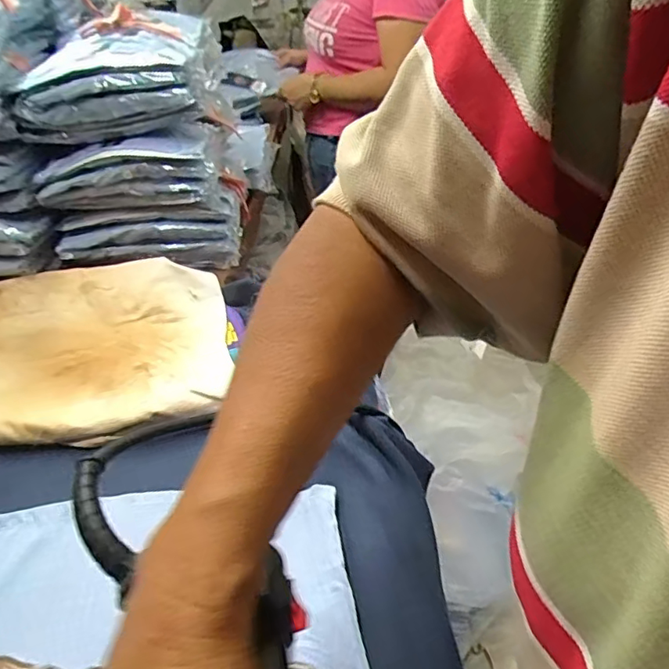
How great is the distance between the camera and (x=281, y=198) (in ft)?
4.327

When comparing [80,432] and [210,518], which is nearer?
[210,518]

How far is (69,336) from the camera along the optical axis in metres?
0.586

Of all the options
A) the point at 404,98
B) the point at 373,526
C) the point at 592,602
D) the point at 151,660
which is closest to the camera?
the point at 151,660

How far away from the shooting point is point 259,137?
100.2cm

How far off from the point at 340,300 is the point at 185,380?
0.306 m

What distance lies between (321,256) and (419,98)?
7.5 cm

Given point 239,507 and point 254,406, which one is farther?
point 254,406

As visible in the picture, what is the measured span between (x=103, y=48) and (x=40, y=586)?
56.6 centimetres

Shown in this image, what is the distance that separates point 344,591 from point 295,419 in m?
0.194

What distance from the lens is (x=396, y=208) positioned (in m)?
0.226

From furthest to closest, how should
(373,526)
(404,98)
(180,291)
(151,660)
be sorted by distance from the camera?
1. (180,291)
2. (373,526)
3. (404,98)
4. (151,660)

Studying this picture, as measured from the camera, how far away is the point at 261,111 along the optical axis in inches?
55.02

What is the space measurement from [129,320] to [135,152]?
0.195 meters

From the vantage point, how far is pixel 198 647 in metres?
0.167

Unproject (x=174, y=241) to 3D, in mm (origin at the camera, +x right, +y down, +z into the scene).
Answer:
(-201, -117, 686)

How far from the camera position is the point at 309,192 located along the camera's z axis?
247.3cm

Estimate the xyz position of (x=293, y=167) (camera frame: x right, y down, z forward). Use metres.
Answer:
(-0.184, -0.755, 2.458)

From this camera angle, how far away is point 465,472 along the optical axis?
107.5cm

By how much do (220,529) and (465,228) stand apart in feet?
0.471

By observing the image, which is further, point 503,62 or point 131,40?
point 131,40

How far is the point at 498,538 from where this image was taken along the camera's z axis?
106.7 centimetres

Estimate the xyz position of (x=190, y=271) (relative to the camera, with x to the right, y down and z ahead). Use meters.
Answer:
(-0.169, -0.073, 0.637)
